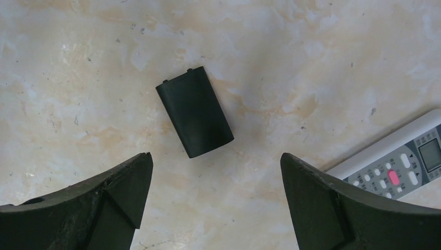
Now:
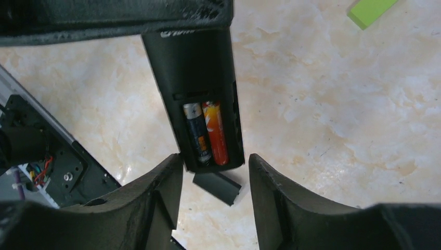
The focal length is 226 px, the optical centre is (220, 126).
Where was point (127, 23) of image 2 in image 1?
moved
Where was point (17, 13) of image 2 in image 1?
moved
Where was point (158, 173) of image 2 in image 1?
on the gripper
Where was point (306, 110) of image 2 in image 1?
[162, 45]
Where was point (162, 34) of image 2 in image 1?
moved
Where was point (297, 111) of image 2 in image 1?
[149, 49]
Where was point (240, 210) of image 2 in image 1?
hidden
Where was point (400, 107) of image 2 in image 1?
[290, 22]
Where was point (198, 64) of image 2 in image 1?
moved
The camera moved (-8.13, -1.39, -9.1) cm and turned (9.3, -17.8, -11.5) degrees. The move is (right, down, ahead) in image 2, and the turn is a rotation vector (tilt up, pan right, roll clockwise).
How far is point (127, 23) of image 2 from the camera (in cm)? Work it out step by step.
In image 1: it moved, so can't triangulate
Estimated depth ≈ 7.8 cm
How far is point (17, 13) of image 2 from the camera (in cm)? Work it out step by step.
In image 1: it moved, so can't triangulate
Estimated depth ≈ 7.1 cm
